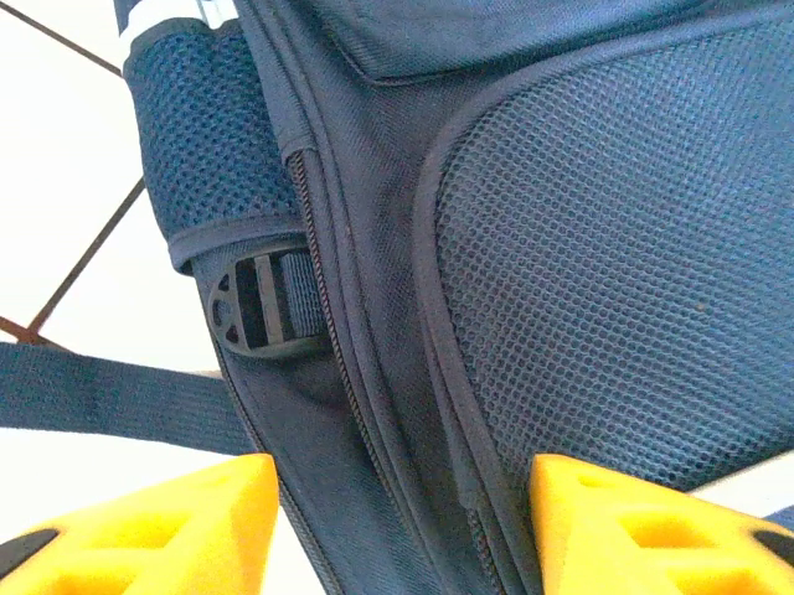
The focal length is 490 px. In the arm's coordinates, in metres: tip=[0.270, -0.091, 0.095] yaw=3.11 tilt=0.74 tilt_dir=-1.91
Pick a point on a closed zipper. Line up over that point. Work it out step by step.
Closed zipper: at (325, 285)
Spot straight below the gripper: (383, 470)
Offset right in the picture ≈ -0.014 m
Offset up in the picture ≈ 0.041 m
Picture right, in the arm's axes = (cos(yaw), sin(yaw)) = (cos(3.11), sin(3.11)) = (-1.000, 0.032)
Picture up, in the arm's axes = (-sin(yaw), cos(yaw)) = (-0.032, -1.000)
Move = offset right × picture right + offset up × picture up = -0.014 × (-1.000, 0.032) + 0.041 × (-0.032, -1.000) = (0.013, -0.041) m
Goal = tip + move = (0.270, -0.091) + (0.013, -0.041) = (0.283, -0.132) m
Distance to move = √(0.013² + (-0.041)²) = 0.043 m
Already lined up (within 0.02 m)? 0.043 ≥ 0.02, so no
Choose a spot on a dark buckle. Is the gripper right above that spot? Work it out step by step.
Dark buckle: at (254, 310)
Spot straight below the gripper: (383, 470)
Offset right in the picture ≈ -0.030 m
Offset up in the picture ≈ 0.037 m
Picture right, in the arm's axes = (cos(yaw), sin(yaw)) = (cos(3.11), sin(3.11)) = (-1.000, 0.032)
Picture up, in the arm's axes = (-sin(yaw), cos(yaw)) = (-0.032, -1.000)
Move = offset right × picture right + offset up × picture up = -0.030 × (-1.000, 0.032) + 0.037 × (-0.032, -1.000) = (0.029, -0.038) m
Goal = tip + move = (0.270, -0.091) + (0.029, -0.038) = (0.299, -0.129) m
Distance to move = √(0.029² + (-0.038)²) = 0.048 m
Lined up (within 0.02 m)? 0.048 ≥ 0.02, so no
